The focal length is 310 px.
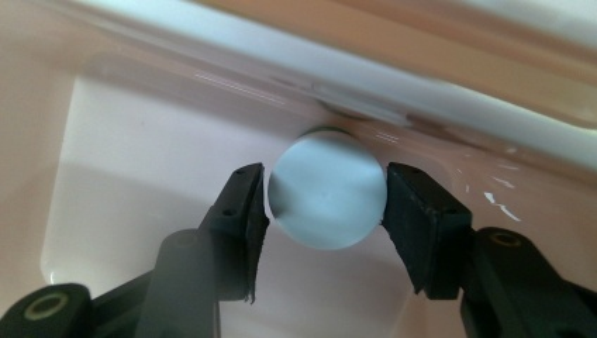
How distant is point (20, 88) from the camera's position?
13.9cm

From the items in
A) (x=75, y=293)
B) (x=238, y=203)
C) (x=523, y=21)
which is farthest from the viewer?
(x=523, y=21)

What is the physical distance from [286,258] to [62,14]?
16.5 cm

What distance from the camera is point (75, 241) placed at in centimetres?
17.4

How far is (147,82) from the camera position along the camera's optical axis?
156 mm

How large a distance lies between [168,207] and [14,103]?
0.082 m

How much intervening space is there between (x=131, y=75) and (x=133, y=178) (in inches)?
2.13

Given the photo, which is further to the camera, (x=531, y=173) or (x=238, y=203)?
(x=531, y=173)

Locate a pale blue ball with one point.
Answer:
(327,189)

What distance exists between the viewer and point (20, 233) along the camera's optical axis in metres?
0.162

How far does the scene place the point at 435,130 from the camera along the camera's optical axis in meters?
0.143

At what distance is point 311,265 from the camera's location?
0.168 metres

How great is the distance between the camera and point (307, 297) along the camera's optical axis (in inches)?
6.74

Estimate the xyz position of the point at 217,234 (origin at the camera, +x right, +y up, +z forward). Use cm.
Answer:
(-1.9, -1.5, 7.1)

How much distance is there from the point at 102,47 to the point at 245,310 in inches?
6.29

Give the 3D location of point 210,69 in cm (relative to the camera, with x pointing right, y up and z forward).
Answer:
(-4.4, 4.9, 15.3)

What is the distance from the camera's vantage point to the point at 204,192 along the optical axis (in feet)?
0.540

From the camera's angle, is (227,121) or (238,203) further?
(227,121)
